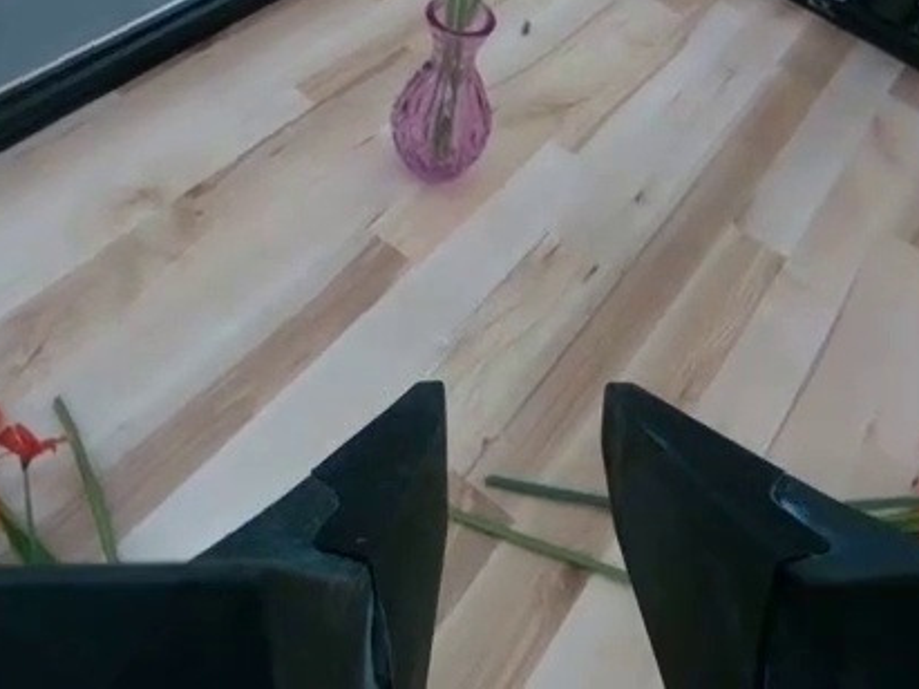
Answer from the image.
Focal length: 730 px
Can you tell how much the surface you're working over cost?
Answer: No, I can't tell its price from a photo.
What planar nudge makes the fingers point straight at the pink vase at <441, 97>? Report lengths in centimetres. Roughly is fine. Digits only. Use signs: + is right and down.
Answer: (-2, -2)
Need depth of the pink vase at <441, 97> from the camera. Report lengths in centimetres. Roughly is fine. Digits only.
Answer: 41
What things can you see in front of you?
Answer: I can see a pinkish-purple glass vase holding green stems, a red flower, several loose green stems, a wood-patterned surface, dark objects at the top edges, and my gripper's dark fingers.
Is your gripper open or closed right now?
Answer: My gripper is open, with a gap between its two dark fingers.
